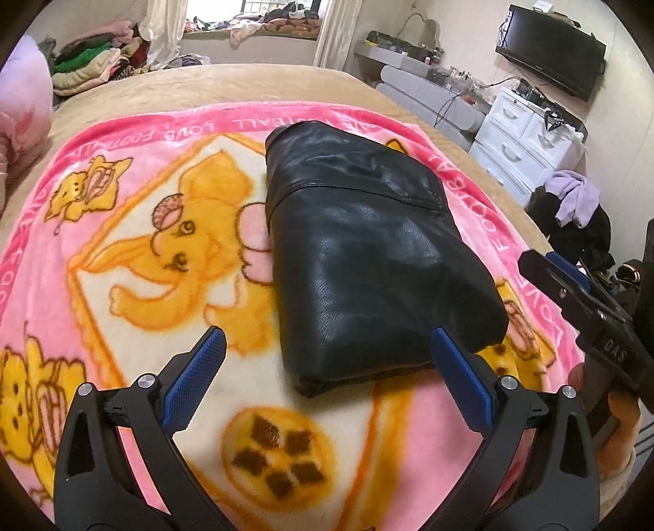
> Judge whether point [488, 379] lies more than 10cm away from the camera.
No
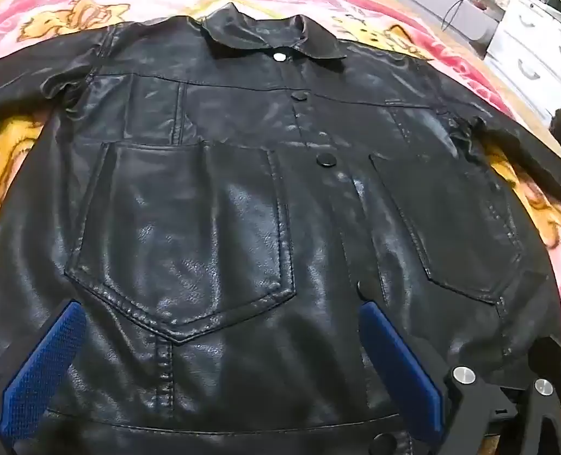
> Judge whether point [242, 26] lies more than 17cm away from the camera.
Yes
